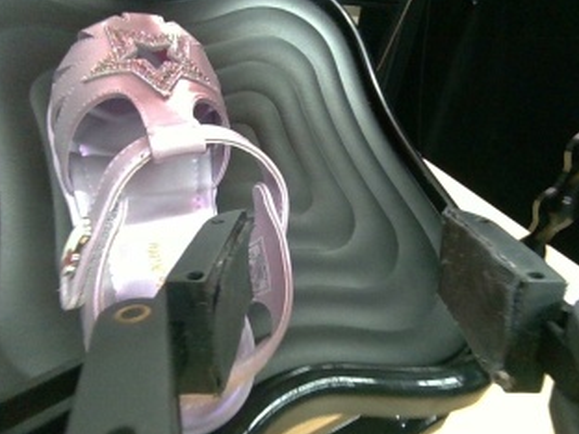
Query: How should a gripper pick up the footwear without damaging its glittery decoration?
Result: Grip it gently by the sides or strap and avoid squeezing or scraping the glittery star.
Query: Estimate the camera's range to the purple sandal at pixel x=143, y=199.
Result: 0.162 metres
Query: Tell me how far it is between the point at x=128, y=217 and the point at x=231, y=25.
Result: 0.164 metres
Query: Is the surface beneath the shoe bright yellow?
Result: No, it's dark.
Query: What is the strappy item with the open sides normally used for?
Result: It is worn on a foot to protect it while walking.
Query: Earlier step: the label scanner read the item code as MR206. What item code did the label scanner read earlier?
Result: MR206
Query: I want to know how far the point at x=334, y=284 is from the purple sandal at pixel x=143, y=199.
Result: 0.099 metres
